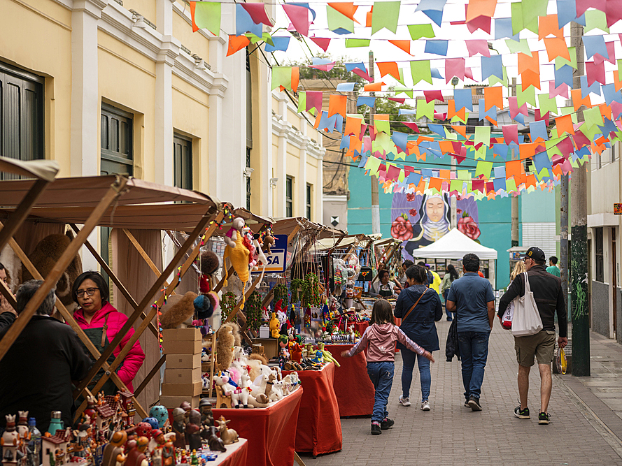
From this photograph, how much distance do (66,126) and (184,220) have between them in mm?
3047

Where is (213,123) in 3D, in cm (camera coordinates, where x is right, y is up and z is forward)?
(-190, 213, 1267)

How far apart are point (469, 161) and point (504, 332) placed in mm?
15552

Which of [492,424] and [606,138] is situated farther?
[606,138]

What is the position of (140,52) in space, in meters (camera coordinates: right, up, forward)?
(-2.46, 2.62, 9.47)

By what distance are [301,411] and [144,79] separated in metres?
5.52

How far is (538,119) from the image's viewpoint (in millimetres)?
12432

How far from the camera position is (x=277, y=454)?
18.8 feet

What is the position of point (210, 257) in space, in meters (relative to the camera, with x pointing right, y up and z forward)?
(-0.86, -0.21, 5.60)

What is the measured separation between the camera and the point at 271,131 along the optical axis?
17.4 metres

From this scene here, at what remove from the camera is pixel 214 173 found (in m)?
12.8

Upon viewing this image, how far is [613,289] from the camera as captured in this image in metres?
16.7

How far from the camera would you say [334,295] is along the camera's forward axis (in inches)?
463

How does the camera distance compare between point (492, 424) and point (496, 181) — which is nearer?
point (492, 424)

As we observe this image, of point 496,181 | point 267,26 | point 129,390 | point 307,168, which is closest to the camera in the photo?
point 129,390

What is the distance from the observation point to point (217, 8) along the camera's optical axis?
7101mm

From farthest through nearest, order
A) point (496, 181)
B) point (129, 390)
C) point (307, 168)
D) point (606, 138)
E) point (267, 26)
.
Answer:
point (307, 168)
point (496, 181)
point (606, 138)
point (267, 26)
point (129, 390)

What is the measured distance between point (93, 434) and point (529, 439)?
5.44 m

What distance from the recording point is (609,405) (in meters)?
9.44

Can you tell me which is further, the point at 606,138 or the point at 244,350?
the point at 606,138

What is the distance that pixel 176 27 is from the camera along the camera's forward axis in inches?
427

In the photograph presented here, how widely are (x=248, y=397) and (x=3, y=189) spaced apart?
263 centimetres

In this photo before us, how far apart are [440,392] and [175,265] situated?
7.22m
